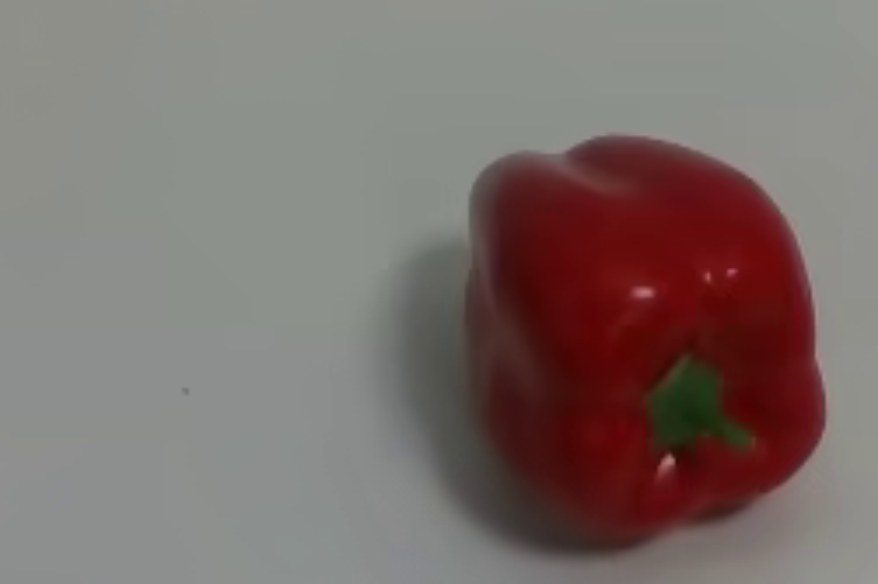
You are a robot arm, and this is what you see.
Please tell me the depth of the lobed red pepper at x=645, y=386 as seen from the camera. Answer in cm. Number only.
42.0

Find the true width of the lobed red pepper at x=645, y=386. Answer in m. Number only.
0.073

